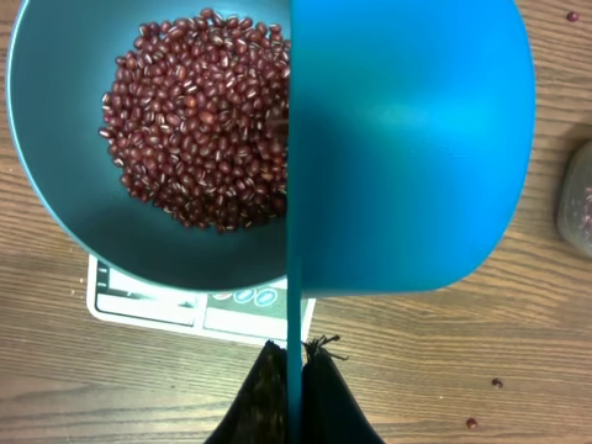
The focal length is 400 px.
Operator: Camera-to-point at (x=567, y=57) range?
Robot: 27.7 centimeters.
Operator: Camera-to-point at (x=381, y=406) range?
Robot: 31.3 centimeters.
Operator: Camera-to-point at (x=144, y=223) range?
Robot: 21.4 centimeters.
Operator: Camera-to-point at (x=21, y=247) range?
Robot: 27.8 centimeters.
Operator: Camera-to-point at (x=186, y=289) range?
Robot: 18.4 centimeters.
